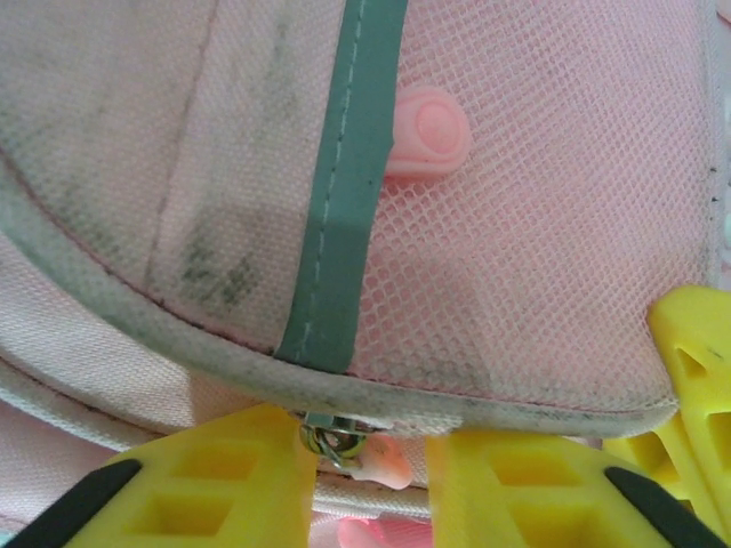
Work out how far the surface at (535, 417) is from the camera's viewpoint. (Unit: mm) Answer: ~72mm
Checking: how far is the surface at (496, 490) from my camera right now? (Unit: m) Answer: ~0.057m
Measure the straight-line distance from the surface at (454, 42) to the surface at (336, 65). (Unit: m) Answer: ~0.023m
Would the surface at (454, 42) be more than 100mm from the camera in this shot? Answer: No
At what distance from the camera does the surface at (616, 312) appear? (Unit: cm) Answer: ~8.8cm
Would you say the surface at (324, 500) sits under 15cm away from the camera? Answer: Yes
